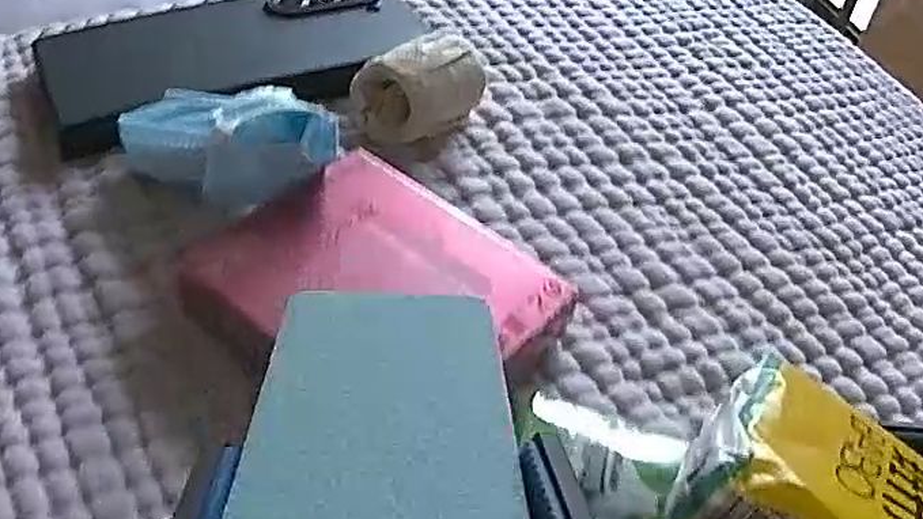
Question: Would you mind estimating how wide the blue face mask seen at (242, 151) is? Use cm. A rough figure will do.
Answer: That'd be about 3 centimeters.

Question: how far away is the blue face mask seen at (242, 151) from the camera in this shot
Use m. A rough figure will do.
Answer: I'd say 0.24 meters.

